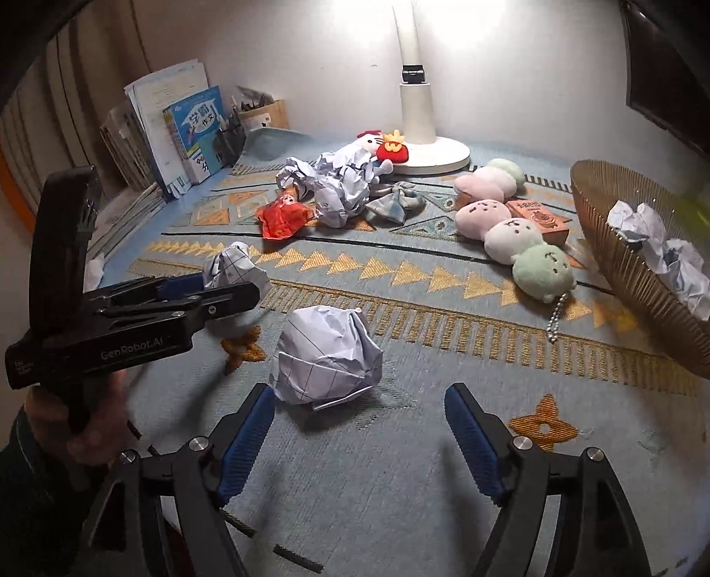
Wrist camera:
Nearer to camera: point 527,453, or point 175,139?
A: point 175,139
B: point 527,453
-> B
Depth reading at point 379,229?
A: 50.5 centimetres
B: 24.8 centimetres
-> B
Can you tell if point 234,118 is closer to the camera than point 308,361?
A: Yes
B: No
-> B
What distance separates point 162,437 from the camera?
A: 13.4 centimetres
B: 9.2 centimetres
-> A
